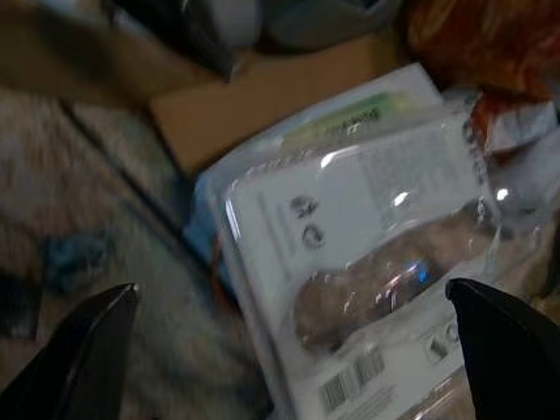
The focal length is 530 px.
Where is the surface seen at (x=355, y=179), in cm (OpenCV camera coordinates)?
(2.8, -1.1, 20.0)

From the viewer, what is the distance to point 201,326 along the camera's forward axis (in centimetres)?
18.4

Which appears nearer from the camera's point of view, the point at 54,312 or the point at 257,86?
the point at 54,312

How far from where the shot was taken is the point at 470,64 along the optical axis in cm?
26.5

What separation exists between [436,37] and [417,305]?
148 millimetres

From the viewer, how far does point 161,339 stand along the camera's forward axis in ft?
0.578

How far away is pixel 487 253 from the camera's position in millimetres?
233

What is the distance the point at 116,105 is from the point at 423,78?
0.442 feet

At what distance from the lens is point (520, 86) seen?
0.817 feet

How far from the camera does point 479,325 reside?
0.098 meters

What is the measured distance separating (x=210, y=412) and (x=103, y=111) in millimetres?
114

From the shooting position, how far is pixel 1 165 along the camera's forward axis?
0.561 feet

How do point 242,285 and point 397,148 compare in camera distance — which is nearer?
point 242,285

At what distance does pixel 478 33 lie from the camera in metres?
0.268

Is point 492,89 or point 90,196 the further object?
point 492,89

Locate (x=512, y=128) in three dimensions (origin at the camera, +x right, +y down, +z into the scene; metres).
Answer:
(0.114, -0.040, 0.269)

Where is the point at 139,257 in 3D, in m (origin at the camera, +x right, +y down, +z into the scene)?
(-0.049, 0.017, 0.183)

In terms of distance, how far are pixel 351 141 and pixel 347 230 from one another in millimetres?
36

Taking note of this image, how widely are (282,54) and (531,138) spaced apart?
0.459ft

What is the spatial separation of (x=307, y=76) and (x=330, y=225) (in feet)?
0.272

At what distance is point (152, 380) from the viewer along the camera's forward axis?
6.71 inches
